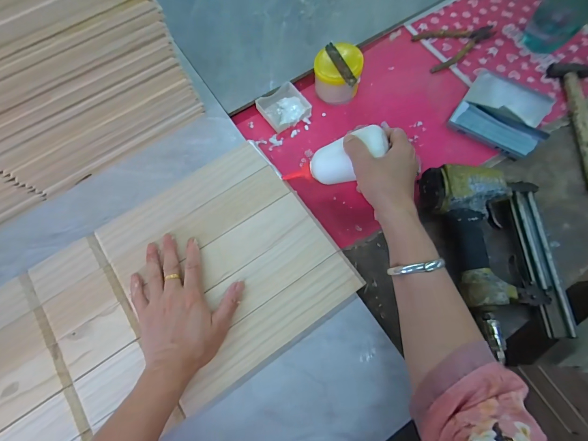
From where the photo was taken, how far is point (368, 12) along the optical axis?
0.60 metres

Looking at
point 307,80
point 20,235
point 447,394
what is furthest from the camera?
point 307,80

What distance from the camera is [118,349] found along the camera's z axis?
0.39 metres

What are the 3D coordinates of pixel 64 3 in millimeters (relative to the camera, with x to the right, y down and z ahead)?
(-224, -213, 301)

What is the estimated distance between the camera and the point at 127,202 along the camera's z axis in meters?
0.47

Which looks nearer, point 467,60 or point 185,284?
point 185,284

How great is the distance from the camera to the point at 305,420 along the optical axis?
1.203 feet

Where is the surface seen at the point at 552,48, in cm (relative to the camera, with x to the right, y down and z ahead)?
(47.4, -31.6, 56.3)

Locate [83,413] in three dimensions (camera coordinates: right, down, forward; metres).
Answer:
(-0.254, 0.233, 0.371)

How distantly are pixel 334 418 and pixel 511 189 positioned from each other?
0.38 metres

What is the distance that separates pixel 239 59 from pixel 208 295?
429mm

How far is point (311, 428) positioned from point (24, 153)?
50.7cm

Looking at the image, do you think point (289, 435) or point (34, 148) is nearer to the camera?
point (289, 435)

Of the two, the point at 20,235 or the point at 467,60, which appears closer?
the point at 20,235

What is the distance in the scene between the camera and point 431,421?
27.7cm

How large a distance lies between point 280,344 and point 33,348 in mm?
318

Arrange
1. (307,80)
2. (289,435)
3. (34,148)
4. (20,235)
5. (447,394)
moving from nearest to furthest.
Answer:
(447,394)
(289,435)
(34,148)
(20,235)
(307,80)

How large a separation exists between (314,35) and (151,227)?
44.7cm

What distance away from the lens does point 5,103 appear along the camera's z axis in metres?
0.35

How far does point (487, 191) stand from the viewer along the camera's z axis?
418 millimetres

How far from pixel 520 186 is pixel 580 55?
346 millimetres

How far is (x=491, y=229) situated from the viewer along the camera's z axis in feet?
1.44

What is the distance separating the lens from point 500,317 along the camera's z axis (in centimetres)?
42.6
